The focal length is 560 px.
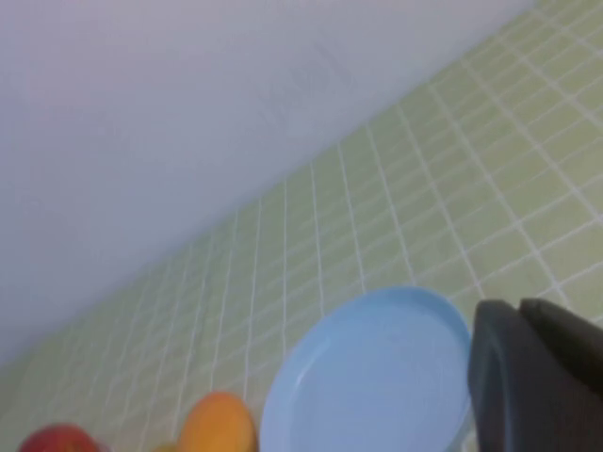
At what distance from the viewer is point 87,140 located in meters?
0.774

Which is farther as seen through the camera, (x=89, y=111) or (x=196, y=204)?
(x=196, y=204)

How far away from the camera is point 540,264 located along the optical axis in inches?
15.85

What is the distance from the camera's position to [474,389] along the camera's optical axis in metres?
0.117

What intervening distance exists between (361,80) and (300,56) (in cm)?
8.5

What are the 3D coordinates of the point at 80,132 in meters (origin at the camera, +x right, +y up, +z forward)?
(-0.286, 0.135, 0.766)

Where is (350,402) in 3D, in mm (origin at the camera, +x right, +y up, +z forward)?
(43, -129, 431)

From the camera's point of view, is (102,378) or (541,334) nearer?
(541,334)

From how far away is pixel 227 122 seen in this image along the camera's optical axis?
759mm

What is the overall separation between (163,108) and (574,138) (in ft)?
1.623

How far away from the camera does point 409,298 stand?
17.81 inches

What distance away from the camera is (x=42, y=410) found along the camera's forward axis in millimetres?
823

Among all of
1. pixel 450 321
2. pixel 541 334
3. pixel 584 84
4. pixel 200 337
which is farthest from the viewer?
pixel 200 337

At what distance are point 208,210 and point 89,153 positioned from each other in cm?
18.3

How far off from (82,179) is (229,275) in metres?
0.272

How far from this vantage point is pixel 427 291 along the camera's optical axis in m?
0.433

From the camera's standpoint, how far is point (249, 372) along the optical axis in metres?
0.543

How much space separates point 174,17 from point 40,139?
25.8cm

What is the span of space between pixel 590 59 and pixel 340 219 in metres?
0.284

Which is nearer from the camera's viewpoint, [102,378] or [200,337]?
[200,337]

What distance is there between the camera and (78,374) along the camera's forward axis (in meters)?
0.824

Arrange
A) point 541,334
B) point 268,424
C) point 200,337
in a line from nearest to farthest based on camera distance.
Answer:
point 541,334
point 268,424
point 200,337

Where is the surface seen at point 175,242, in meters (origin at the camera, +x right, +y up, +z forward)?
(-0.183, -0.015, 0.878)
